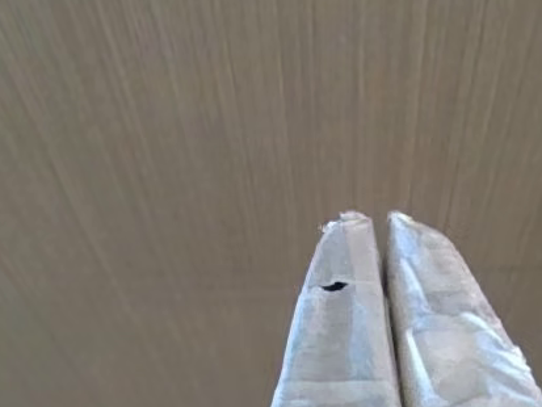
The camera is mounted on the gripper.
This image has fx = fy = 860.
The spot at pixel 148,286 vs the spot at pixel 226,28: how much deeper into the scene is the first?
0.111 meters
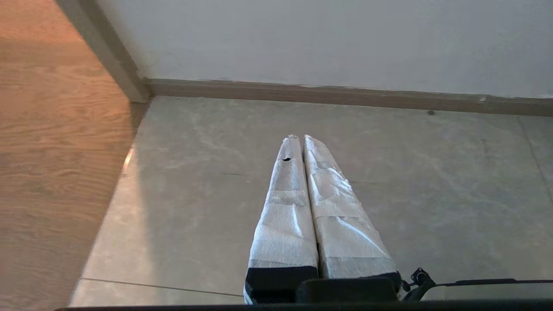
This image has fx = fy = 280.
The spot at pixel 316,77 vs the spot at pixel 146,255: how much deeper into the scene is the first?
0.143 meters
